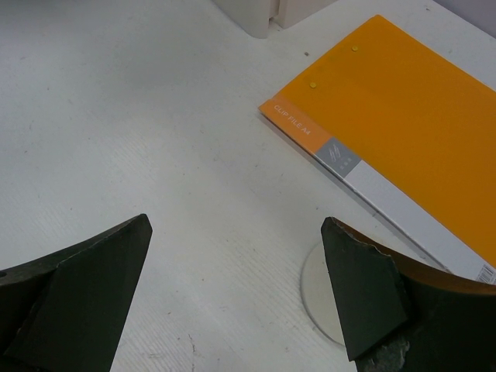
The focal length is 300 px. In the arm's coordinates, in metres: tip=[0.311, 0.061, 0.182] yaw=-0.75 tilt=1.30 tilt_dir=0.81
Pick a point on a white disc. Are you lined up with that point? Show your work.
White disc: pixel (318, 294)
Spot straight below the gripper: (235, 274)
Gap right in the image: about 0.080 m
Gap up in the image: about -0.020 m
Image right, in the arm's axes = (cos(yaw), sin(yaw)) = (cos(-0.75), sin(-0.75)) = (0.732, -0.682)
Image up, in the arm's axes = (-sin(yaw), cos(yaw)) = (0.682, 0.732)
Move = gap right * image right + gap up * image up = 0.080 * (0.732, -0.682) + (-0.020) * (0.682, 0.732) = (0.045, -0.069) m
Goal = tip + move = (0.311, 0.061) + (0.045, -0.069) = (0.356, -0.008) m
Length of the move = sqrt(0.045^2 + (-0.069)^2) = 0.082 m
Lined up (within 0.02 m)? 0.082 >= 0.02, so no
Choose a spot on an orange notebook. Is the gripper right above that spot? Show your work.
Orange notebook: pixel (407, 120)
Spot straight below the gripper: (235, 274)
Gap right in the image: about 0.199 m
Gap up in the image: about 0.178 m
Image right, in the arm's axes = (cos(yaw), sin(yaw)) = (cos(-0.75), sin(-0.75)) = (0.732, -0.682)
Image up, in the arm's axes = (-sin(yaw), cos(yaw)) = (0.682, 0.732)
Move = gap right * image right + gap up * image up = 0.199 * (0.732, -0.682) + 0.178 * (0.682, 0.732) = (0.267, -0.005) m
Goal = tip + move = (0.311, 0.061) + (0.267, -0.005) = (0.578, 0.056) m
Length of the move = sqrt(0.267^2 + (-0.005)^2) = 0.267 m
Lined up (within 0.02 m)? 0.267 >= 0.02, so no
